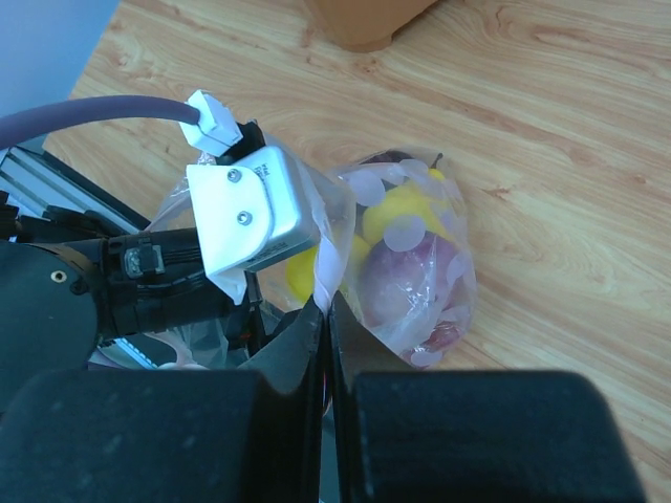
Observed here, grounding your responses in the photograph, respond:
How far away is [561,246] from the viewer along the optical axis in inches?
13.70

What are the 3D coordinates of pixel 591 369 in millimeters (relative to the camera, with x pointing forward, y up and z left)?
(326, -97, -212)

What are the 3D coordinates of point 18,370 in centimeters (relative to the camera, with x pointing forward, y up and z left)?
(13.3, -4.0, 10.4)

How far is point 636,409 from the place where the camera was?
312mm

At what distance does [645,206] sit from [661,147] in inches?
2.07

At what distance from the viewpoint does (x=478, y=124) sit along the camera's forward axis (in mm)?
388

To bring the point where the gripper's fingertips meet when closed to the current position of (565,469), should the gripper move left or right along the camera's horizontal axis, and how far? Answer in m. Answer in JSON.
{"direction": "right", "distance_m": 0.018}

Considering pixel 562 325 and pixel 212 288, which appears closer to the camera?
pixel 212 288

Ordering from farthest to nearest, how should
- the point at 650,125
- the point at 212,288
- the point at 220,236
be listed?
1. the point at 650,125
2. the point at 212,288
3. the point at 220,236

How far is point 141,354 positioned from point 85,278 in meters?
0.361

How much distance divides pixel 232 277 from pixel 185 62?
1.511 ft

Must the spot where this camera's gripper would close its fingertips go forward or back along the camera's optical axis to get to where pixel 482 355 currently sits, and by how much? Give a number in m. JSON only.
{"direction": "forward", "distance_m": 0.206}

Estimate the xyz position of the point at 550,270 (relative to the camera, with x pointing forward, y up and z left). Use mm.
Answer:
(347, -18, -190)

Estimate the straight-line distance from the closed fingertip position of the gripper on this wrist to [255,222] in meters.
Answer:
0.042

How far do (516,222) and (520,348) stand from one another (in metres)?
0.110

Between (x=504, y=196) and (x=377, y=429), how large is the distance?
37.6cm

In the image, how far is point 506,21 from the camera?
0.395m

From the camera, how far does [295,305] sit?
1.384 ft

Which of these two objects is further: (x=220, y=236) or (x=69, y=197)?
(x=69, y=197)

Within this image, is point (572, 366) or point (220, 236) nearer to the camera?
point (220, 236)

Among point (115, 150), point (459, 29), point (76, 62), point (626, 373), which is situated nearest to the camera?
point (626, 373)

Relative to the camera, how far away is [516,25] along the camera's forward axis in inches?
15.39

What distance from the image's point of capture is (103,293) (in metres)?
0.176

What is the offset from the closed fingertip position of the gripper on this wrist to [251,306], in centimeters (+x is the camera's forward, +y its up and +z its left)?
(8.5, -1.2, 4.5)

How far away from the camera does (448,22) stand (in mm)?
414

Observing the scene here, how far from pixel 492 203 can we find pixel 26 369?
35.5 centimetres

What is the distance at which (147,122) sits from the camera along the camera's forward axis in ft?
1.738
